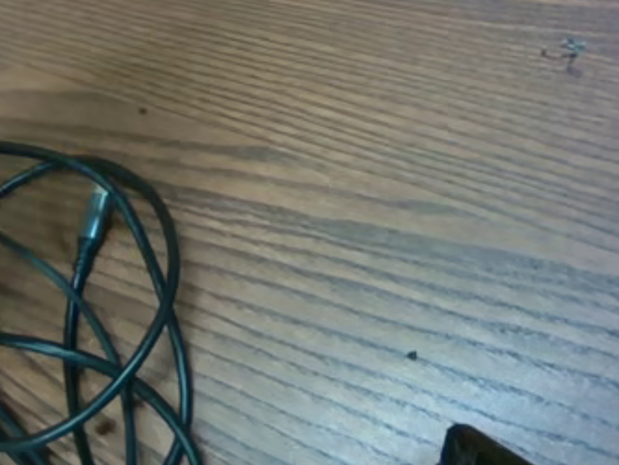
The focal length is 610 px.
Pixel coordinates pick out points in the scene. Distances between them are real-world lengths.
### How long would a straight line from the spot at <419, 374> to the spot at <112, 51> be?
21.5 cm.

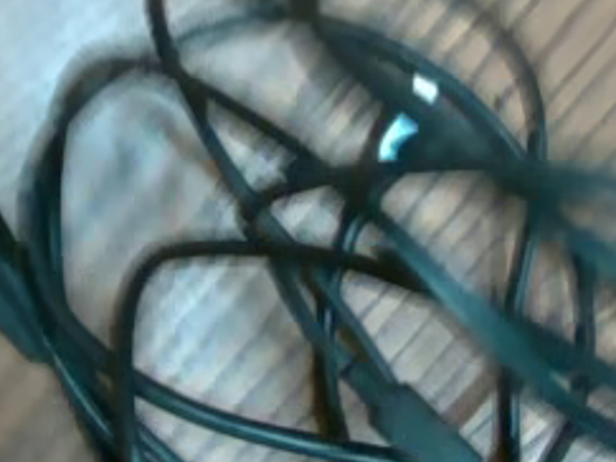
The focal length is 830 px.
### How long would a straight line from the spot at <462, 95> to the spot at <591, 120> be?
3.9 cm.

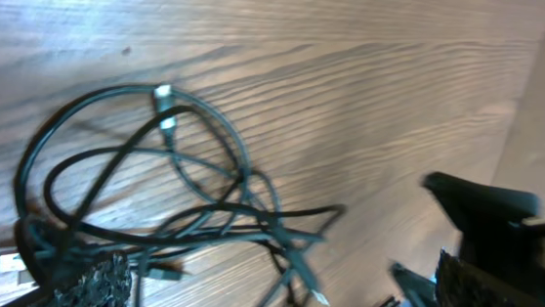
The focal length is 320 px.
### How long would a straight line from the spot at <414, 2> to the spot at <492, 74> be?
31.8 cm.

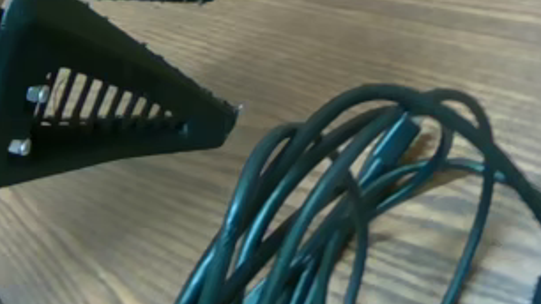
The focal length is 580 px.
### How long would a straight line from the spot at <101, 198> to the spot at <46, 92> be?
22.6 cm.

